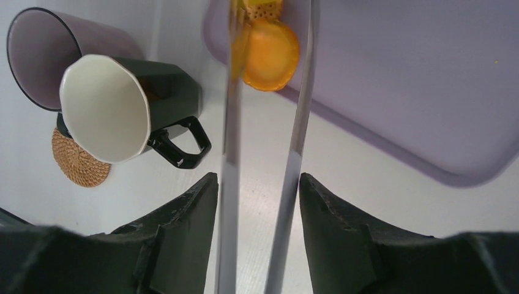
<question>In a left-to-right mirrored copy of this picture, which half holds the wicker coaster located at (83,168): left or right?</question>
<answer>Right.</answer>
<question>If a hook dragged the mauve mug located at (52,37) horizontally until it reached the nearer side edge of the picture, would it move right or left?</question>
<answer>Left.</answer>
